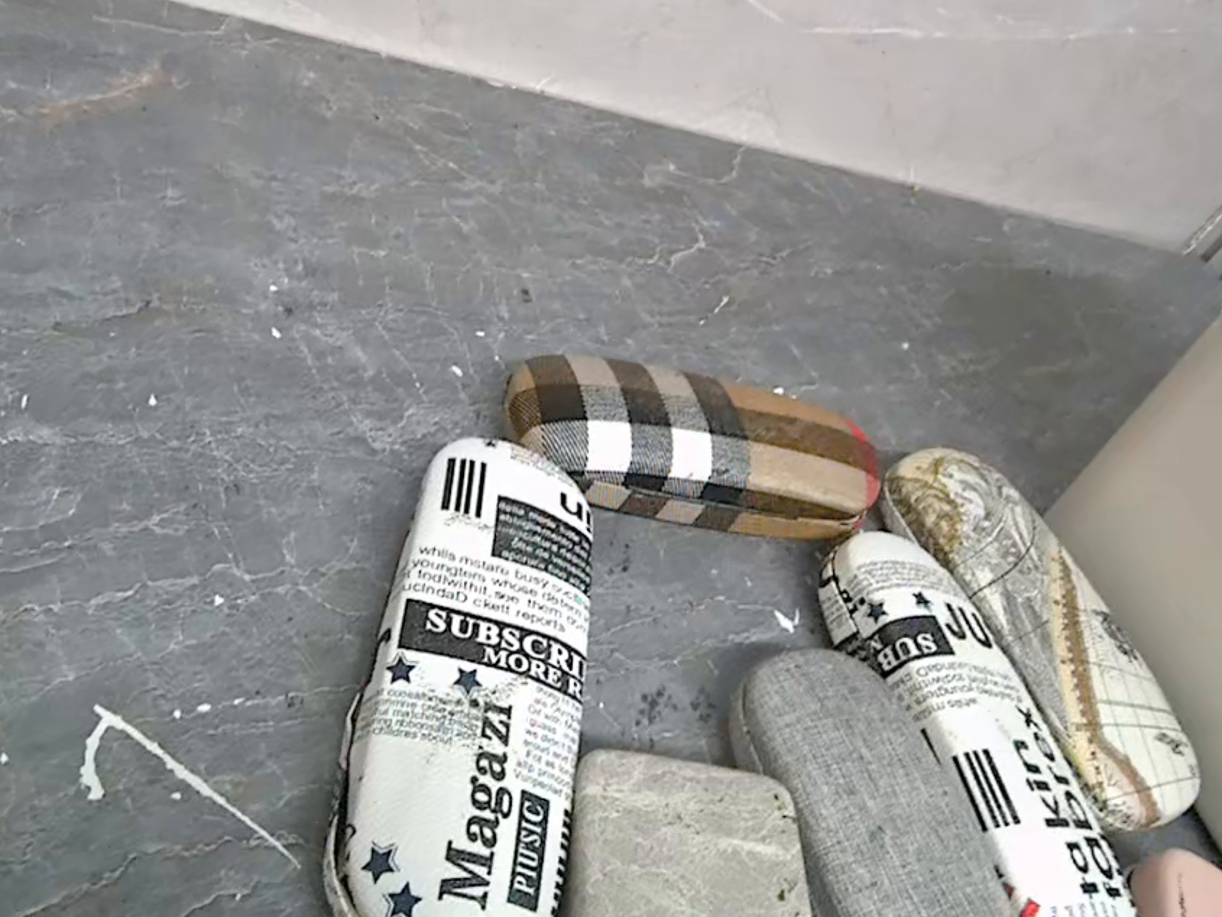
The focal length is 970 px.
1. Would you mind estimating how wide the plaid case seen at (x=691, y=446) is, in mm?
Just about 58 millimeters.
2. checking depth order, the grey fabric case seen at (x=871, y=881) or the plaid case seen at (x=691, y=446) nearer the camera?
That's the grey fabric case.
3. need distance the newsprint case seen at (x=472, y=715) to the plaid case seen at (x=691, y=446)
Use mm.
About 143 millimeters, straight-line.
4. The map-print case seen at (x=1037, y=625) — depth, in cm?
Approximately 37 centimeters.
